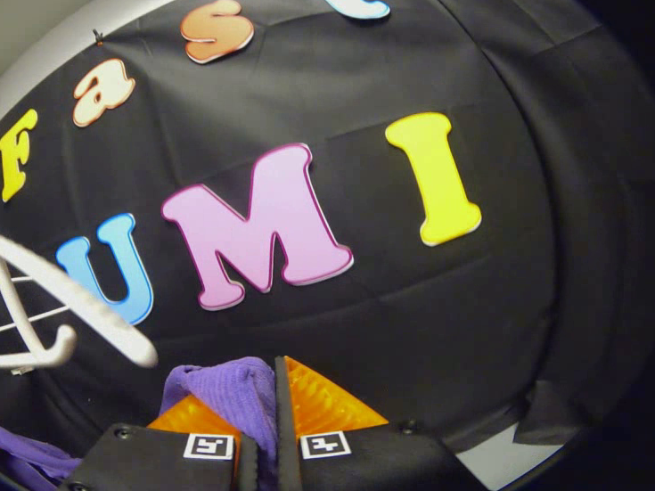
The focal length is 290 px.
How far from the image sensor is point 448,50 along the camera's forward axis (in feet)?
1.649

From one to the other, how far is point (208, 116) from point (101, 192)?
0.333 metres

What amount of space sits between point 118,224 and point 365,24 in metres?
0.812

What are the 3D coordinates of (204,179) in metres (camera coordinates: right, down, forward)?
(-0.237, -0.147, 0.504)

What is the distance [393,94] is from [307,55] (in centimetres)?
21.3

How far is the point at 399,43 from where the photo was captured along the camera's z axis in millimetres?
499

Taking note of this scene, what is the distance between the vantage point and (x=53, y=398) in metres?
0.543

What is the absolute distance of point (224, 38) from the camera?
0.484 metres

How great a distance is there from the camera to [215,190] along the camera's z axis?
50.5 cm

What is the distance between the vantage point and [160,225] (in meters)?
0.514

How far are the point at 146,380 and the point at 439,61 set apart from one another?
1196 mm

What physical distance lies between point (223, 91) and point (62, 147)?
506 mm

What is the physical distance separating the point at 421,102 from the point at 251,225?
1.475ft

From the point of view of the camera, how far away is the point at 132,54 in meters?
0.473

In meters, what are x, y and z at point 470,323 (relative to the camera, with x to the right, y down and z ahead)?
(0.316, 0.188, 0.543)

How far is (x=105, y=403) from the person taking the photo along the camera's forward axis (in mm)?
615

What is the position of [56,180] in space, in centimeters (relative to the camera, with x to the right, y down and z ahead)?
(-71.6, -19.3, 48.6)

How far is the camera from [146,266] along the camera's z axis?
0.522 metres
